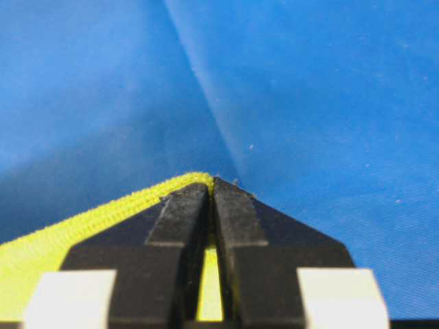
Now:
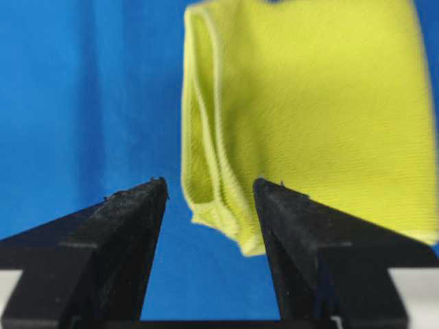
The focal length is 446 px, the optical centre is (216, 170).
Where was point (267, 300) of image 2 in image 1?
out of view
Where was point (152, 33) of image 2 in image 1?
out of view
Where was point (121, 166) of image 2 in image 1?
out of view
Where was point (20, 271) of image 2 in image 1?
on the gripper
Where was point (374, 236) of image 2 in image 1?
on the gripper
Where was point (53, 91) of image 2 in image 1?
out of view
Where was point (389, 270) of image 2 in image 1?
on the gripper
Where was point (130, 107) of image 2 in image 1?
out of view
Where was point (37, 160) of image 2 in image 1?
out of view
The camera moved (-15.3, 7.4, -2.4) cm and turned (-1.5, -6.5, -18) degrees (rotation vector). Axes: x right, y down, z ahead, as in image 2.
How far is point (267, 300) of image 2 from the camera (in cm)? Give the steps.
Match in image 1: out of view, so can't triangulate
Depth by eye ≈ 26.9 cm
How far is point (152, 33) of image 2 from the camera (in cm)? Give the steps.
Match in image 1: out of view, so can't triangulate
Depth by eye ≈ 29.3 cm
